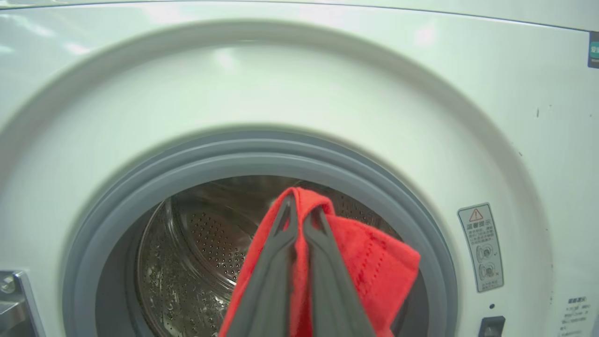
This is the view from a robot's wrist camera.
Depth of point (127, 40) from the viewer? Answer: 134 millimetres
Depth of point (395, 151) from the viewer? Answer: 162 millimetres
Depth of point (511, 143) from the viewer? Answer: 145 millimetres
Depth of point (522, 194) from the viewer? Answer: 159 millimetres
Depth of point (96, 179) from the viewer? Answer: 161 millimetres
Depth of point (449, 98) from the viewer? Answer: 145 millimetres
